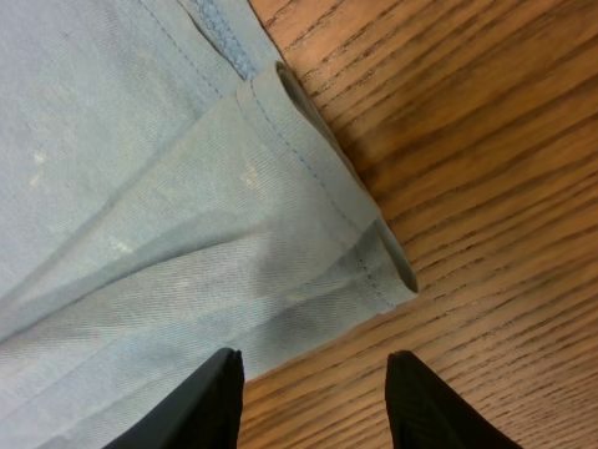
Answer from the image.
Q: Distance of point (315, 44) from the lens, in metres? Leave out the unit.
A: 0.122
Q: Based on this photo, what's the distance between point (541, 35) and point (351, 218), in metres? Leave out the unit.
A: 0.076
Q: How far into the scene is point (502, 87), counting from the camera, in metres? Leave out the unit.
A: 0.118
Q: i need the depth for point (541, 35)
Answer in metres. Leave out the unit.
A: 0.113
